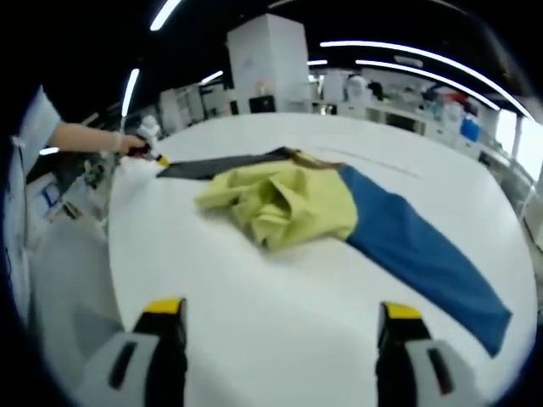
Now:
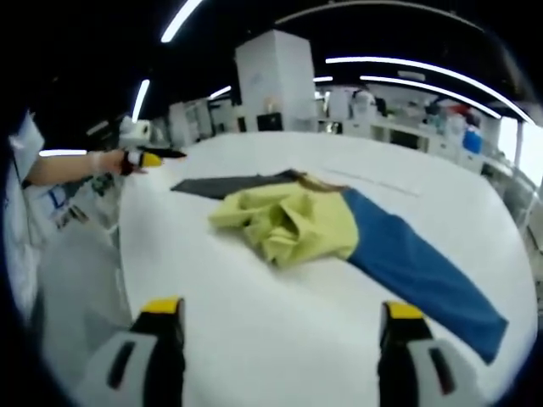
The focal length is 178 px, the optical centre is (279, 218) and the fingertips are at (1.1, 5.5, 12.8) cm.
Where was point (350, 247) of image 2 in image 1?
[349, 227]
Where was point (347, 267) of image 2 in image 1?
[346, 248]
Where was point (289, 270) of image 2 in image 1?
[282, 252]
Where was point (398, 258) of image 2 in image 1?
[399, 240]
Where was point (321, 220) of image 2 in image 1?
[316, 198]
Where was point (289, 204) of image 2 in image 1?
[281, 180]
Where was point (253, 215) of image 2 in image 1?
[241, 193]
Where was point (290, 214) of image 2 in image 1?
[281, 191]
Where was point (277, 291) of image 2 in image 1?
[269, 276]
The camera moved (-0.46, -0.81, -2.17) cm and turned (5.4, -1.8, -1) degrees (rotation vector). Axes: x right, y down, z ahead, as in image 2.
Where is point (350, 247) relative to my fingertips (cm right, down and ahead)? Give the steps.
In image 1: (349, 227)
Lens distortion: small
Without the rotation = (349, 227) rotated by (-5.4, 1.8, 1) degrees = (356, 245)
Shift in x = 356 − 350 = 6 px, too small to triangulate
Depth by eye ≈ 23.2 cm
Right of the camera ≈ 9.9 cm
Down from the camera ≈ 4.0 cm
Offset = (right, down, depth) − fingertips = (9.9, 4.0, 23.2) − (1.1, 5.5, 12.8) = (8.8, -1.5, 10.4) cm
Between the fingers? no
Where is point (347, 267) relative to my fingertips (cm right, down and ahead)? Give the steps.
In image 1: (346, 248)
Lens distortion: small
Without the rotation = (346, 248) rotated by (-5.4, 1.8, 1) degrees = (353, 267)
Shift in x = 353 − 347 = 6 px, too small to triangulate
Depth by eye ≈ 21.7 cm
Right of the camera ≈ 9.0 cm
Down from the camera ≈ 6.5 cm
Offset = (right, down, depth) − fingertips = (9.0, 6.5, 21.7) − (1.1, 5.5, 12.8) = (7.9, 1.0, 8.9) cm
Between the fingers? no
